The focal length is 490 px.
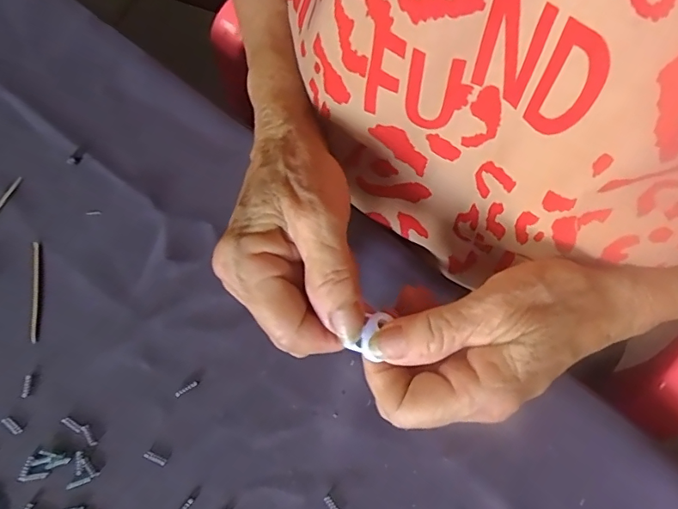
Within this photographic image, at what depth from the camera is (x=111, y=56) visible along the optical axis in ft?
1.169

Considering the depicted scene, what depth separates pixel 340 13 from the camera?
202 mm

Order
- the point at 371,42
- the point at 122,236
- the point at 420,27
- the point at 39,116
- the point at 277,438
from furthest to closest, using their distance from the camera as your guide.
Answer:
the point at 39,116
the point at 122,236
the point at 277,438
the point at 371,42
the point at 420,27

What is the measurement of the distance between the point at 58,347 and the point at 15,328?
0.087 ft

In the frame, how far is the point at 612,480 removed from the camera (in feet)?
0.827

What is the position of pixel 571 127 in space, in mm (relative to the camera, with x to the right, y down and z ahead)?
(86, -47, 177)

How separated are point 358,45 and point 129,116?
203mm

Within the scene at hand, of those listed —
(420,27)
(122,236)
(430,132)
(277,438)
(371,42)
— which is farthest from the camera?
(122,236)

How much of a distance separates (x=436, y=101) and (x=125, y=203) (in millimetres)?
209

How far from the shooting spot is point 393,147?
0.248 m

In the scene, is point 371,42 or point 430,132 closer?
point 371,42

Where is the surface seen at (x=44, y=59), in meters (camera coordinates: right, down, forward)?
(-0.203, -0.135, 0.355)

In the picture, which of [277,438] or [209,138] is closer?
[277,438]

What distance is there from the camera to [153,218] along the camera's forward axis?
31.1cm

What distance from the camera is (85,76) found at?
354mm

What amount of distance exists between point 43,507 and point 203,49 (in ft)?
3.473

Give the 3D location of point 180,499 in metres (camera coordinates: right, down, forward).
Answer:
(-0.080, 0.124, 0.255)

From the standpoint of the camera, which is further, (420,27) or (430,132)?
(430,132)

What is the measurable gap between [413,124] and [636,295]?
125 millimetres

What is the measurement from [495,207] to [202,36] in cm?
106.6

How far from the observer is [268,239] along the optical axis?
0.216 metres

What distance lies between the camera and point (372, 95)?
22.1 cm

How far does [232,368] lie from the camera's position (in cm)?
27.8
